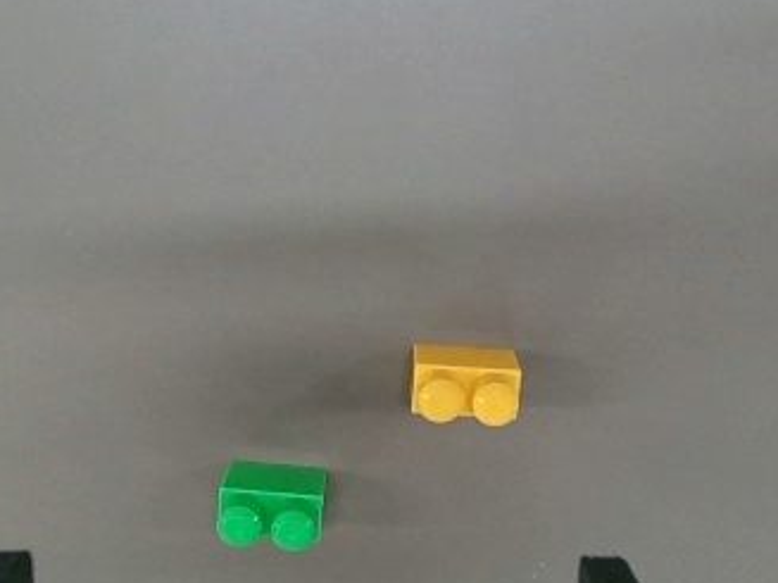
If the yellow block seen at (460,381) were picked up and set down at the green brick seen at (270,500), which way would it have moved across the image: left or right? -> Left
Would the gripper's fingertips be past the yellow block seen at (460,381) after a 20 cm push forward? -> Nope
